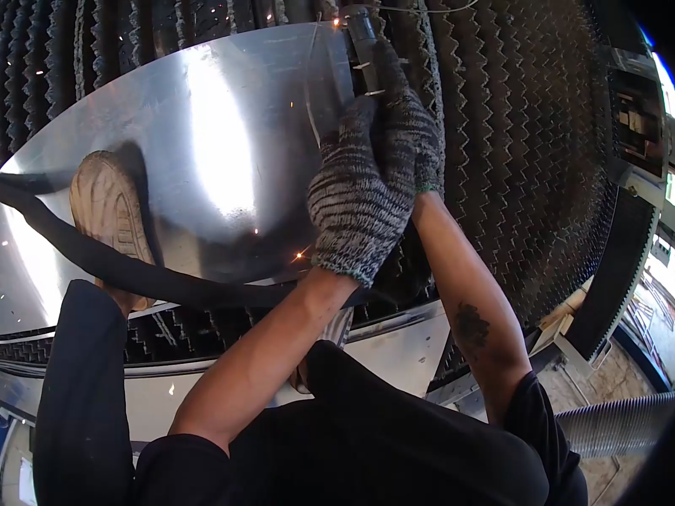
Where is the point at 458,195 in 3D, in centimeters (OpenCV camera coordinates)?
(26.5, -12.2, 51.1)

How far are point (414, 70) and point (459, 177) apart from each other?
0.779ft

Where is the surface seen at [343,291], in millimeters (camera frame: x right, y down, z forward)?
(5, 33, 223)

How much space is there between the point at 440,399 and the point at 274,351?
1144 mm

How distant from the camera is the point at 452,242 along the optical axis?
0.258 m

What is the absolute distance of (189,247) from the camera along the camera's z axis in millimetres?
374

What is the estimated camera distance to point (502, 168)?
1.696ft

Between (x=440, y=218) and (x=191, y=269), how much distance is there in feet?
1.249

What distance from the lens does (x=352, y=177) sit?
8.29 inches

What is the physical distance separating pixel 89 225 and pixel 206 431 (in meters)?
0.288

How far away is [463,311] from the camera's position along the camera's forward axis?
0.263 meters

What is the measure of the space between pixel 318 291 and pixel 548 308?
140.7cm

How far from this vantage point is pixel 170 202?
339mm

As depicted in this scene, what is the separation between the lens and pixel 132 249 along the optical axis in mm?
286

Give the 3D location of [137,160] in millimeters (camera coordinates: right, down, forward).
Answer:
(-303, -144, 293)

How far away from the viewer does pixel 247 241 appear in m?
0.399

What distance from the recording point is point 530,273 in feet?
2.526
